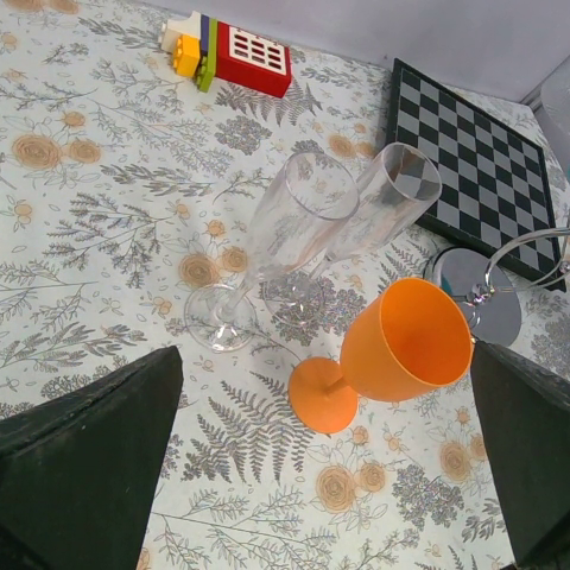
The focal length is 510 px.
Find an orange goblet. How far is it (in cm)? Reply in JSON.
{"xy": [407, 341], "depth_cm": 42.1}
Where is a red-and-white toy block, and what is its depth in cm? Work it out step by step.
Location: (253, 58)
Endpoints: (217, 49), (291, 73)
Apparent size = sqrt((291 - 217)^2 + (73 - 49)^2) = 78 px
True size ≈ 9.2 cm
Depth = focal length * true size / apparent size = 510 * 9.2 / 78 = 60.2 cm
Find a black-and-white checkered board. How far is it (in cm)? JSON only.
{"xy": [494, 204], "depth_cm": 74.1}
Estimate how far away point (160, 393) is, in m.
0.131
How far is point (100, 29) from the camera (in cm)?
56.6
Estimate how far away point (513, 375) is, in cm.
11.5
